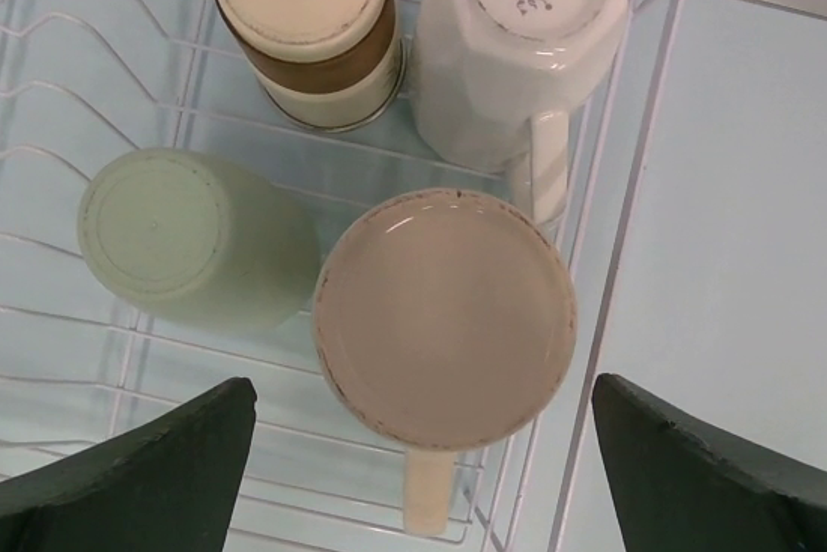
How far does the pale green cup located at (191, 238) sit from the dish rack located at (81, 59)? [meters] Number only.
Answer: 0.199
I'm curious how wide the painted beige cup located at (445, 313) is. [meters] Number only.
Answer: 0.073
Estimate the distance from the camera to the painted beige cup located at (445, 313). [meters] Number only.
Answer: 0.164
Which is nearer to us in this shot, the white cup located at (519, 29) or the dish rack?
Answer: white cup
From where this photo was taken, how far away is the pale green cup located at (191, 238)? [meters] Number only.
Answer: 0.196
